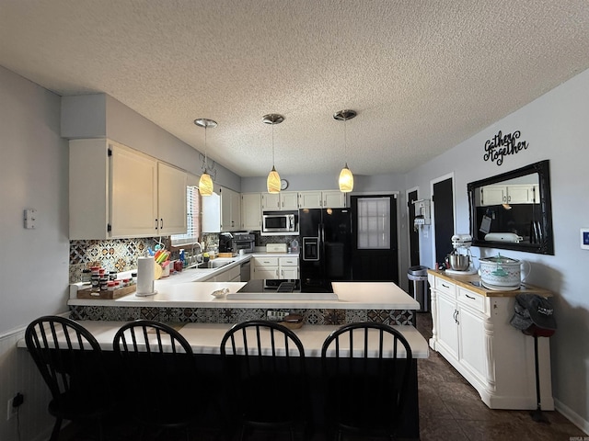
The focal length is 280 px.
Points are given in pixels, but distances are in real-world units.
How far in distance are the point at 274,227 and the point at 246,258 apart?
857 mm

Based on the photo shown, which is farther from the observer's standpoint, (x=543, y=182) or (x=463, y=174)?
(x=463, y=174)

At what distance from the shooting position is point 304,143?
132 inches

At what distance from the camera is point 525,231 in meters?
2.33

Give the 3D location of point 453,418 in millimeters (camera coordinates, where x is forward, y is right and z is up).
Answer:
(2027, 1156, -1444)

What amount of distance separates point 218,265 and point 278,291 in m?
2.18

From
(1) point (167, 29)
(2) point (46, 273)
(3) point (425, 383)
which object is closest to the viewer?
(1) point (167, 29)

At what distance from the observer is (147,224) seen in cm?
257

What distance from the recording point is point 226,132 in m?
2.92

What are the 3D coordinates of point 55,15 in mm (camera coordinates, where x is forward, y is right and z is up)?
(1307, -1121, 965)

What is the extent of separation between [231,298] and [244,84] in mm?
1511

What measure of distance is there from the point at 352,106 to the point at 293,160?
1.93 meters

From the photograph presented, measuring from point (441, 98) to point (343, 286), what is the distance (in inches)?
67.4

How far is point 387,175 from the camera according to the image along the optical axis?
210 inches

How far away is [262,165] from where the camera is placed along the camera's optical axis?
445 centimetres

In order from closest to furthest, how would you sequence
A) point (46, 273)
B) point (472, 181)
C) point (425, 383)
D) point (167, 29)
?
1. point (167, 29)
2. point (46, 273)
3. point (425, 383)
4. point (472, 181)

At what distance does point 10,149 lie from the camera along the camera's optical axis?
173 centimetres

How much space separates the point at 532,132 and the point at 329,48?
1905 mm

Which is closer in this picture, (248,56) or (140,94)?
(248,56)

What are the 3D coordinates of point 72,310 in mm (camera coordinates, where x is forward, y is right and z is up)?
(2123, -1695, -684)

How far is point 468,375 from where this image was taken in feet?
7.86

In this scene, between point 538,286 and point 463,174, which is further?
point 463,174

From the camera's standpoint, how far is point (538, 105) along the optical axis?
221 centimetres
